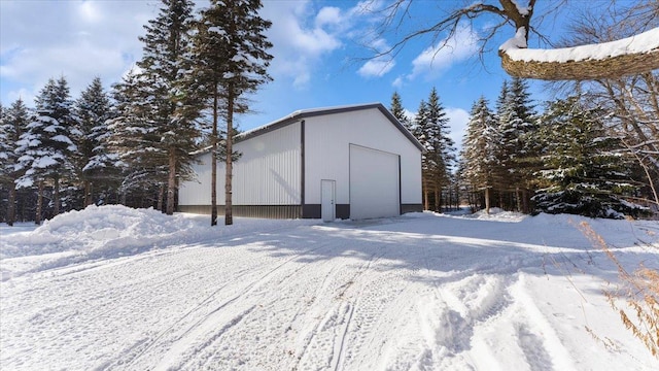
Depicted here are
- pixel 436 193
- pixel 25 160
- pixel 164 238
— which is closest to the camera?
pixel 164 238

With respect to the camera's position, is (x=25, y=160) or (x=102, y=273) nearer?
(x=102, y=273)

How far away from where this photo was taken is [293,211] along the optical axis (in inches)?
547

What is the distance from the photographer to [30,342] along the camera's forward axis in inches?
99.5

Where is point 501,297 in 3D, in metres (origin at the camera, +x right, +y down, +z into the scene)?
(1.95, 1.26, 3.30)

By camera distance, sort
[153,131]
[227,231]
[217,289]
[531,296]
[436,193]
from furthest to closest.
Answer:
[436,193] → [153,131] → [227,231] → [217,289] → [531,296]

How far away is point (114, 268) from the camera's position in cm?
495

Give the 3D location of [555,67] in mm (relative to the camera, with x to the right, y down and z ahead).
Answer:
(2100, -1096, 2719)

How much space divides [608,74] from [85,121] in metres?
30.9

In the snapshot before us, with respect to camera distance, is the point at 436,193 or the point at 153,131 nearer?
the point at 153,131

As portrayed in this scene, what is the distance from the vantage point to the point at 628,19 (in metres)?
4.20

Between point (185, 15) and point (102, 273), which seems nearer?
point (102, 273)

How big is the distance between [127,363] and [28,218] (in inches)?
1802

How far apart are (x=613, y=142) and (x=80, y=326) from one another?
1723cm

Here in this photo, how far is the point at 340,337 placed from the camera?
8.04 ft

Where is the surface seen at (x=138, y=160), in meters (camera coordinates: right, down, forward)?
(-10.27, -1.36, 15.73)

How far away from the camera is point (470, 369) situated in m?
1.93

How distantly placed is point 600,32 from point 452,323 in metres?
5.90

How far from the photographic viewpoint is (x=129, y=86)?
1634 cm

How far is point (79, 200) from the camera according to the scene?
91.8 feet

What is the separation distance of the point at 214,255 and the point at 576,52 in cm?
616

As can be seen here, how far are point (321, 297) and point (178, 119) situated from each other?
13443 millimetres

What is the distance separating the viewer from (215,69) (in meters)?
11.4
